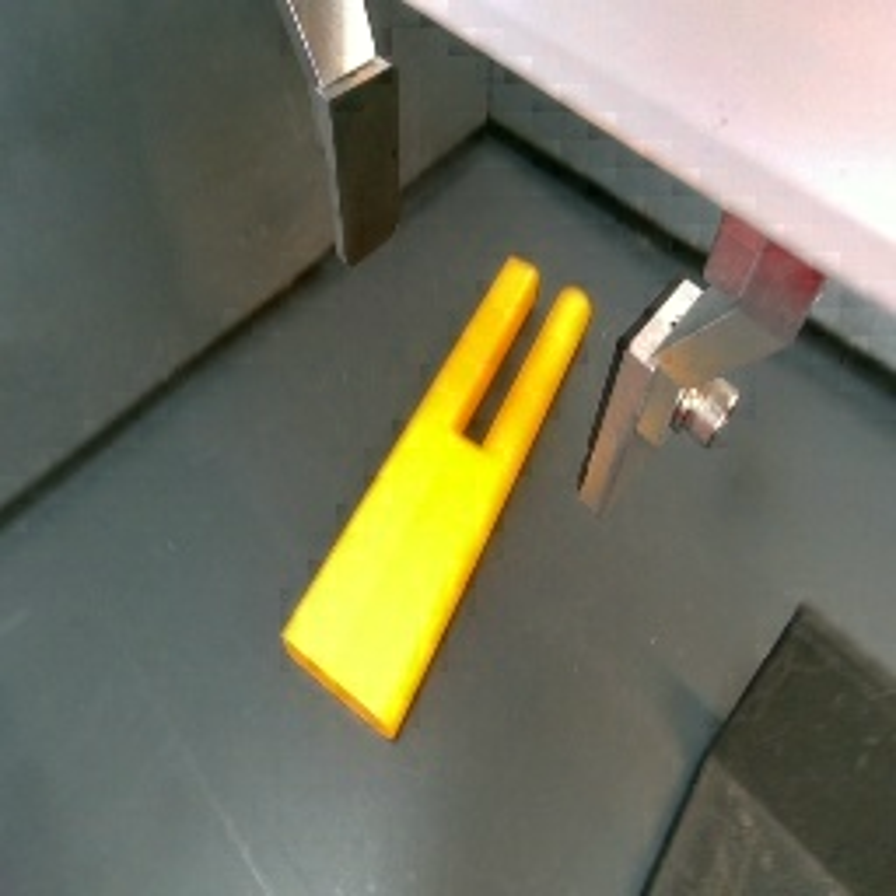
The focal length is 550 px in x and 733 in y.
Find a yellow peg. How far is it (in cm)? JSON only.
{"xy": [372, 624], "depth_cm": 16.2}
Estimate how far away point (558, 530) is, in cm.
19.4
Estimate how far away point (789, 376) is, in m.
0.23
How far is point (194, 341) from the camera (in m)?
0.22
